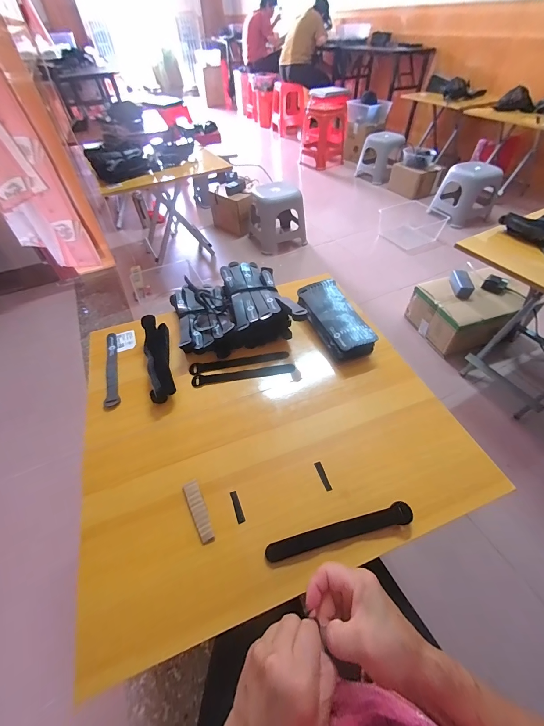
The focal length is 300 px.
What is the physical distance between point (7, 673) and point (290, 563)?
40.13 inches

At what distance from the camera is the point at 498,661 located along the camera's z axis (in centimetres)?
66.6

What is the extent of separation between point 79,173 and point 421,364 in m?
2.538

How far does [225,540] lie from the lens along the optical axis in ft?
1.295

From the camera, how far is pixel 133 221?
206.4cm

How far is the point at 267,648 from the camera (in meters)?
0.253

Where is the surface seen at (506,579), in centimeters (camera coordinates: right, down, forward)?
(59.9, 55.2, 76.4)

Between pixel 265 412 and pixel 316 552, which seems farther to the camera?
pixel 265 412

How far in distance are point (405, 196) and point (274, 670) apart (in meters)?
2.722

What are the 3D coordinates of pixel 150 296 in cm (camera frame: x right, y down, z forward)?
(-63.5, -34.9, 156.1)

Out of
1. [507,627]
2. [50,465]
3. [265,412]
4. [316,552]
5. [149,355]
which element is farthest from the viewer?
[50,465]

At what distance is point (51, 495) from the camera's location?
3.545 feet

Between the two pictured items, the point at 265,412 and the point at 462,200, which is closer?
the point at 265,412

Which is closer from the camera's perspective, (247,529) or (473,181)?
(247,529)

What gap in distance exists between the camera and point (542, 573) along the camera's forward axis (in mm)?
764

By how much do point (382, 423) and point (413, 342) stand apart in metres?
0.930

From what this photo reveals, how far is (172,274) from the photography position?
1.568 m

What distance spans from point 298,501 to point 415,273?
1637 millimetres

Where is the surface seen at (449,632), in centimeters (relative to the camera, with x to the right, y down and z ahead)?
(40.6, 61.8, 68.6)

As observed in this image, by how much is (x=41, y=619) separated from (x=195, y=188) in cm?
244.7

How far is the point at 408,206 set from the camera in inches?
77.15

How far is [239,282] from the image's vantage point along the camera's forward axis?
0.642 m

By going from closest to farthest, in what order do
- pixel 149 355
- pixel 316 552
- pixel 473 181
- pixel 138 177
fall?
pixel 316 552 → pixel 149 355 → pixel 138 177 → pixel 473 181
